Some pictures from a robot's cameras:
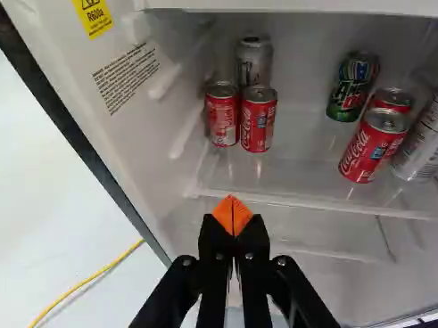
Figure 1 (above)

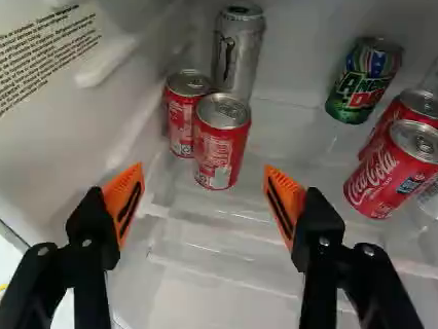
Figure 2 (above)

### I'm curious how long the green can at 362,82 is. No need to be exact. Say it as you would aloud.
one hundred twenty-seven millimetres

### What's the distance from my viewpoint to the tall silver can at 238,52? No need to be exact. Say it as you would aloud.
three hundred ten millimetres

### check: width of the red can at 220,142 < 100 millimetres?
yes

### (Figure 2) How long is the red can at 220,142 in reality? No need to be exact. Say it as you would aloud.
one hundred thirteen millimetres

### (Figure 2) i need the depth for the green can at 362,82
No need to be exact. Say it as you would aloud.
three hundred forty-one millimetres

